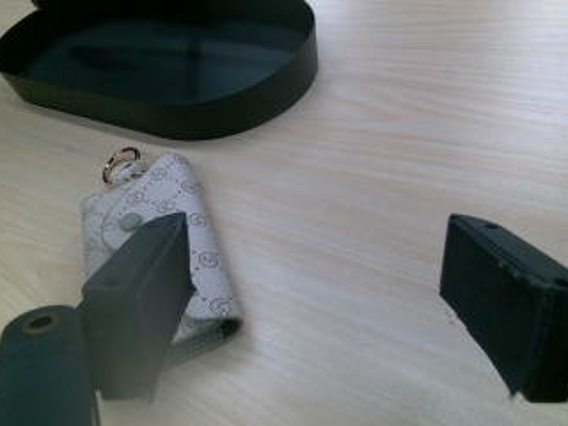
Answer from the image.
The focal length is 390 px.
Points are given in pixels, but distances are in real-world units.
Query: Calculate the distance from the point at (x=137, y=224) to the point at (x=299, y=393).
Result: Looks like 10.3cm.
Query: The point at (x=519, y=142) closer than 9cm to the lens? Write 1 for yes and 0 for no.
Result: 0
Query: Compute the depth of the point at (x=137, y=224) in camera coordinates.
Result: 17.9cm, roughly.
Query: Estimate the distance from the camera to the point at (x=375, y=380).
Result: The point at (x=375, y=380) sits about 14.9cm away.
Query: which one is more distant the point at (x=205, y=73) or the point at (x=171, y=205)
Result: The point at (x=205, y=73) is further.
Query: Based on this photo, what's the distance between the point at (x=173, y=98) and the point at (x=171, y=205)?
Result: ~13.1cm
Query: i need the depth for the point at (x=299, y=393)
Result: The depth is 15.0cm.
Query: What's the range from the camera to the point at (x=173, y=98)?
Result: Around 28.6cm.
